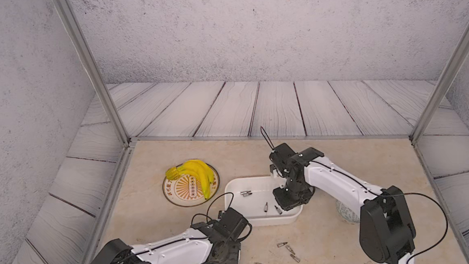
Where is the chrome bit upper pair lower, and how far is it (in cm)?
(296, 258), 90.3 cm
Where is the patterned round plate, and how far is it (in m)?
(186, 191), 1.064 m
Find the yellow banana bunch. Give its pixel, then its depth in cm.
(205, 174), 103.3 cm
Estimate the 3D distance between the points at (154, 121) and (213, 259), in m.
0.725
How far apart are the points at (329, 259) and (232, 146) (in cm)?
56.2
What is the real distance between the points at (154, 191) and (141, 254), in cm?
60.6
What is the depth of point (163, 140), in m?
1.240
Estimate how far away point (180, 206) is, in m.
1.008
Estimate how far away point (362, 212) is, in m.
0.571
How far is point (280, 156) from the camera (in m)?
0.812
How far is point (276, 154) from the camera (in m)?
0.824
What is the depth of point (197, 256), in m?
0.600
